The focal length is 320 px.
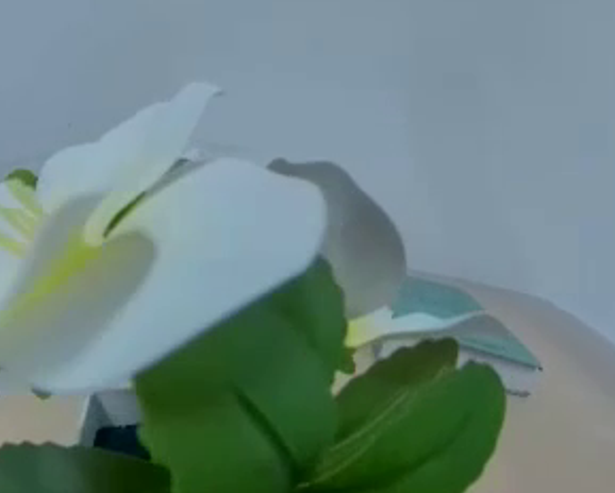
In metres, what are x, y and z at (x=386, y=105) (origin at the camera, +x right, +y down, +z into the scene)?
(0.183, -0.313, 0.773)

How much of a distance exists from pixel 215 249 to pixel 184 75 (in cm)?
78.9

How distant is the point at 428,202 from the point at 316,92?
0.347 metres

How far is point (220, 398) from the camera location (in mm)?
55

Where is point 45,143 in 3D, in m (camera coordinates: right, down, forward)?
(-0.612, -0.316, 0.659)

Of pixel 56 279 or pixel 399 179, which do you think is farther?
pixel 399 179

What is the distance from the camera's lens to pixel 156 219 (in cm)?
5.7

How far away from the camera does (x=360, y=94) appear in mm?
763

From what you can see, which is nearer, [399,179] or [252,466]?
[252,466]

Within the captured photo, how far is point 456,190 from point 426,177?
0.082m

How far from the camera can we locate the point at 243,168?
6.4 centimetres

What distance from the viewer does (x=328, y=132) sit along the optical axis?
2.518ft

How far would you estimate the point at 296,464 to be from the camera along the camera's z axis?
0.060 meters

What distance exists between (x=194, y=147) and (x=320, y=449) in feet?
2.477

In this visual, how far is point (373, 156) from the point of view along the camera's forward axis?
2.589 feet

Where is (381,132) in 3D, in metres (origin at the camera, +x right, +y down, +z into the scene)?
(0.170, -0.253, 0.783)

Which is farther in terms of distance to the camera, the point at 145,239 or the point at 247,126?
the point at 247,126

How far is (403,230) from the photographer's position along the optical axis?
81.8 centimetres

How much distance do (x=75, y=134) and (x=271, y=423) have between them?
0.876m

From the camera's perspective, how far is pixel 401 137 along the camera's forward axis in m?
0.790

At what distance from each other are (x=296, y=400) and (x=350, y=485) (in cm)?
2.7
